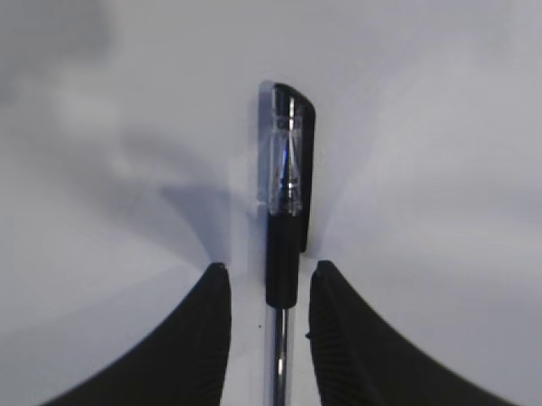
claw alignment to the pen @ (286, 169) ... right 0.6 cm / up 2.8 cm
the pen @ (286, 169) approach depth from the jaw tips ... 1.2 cm
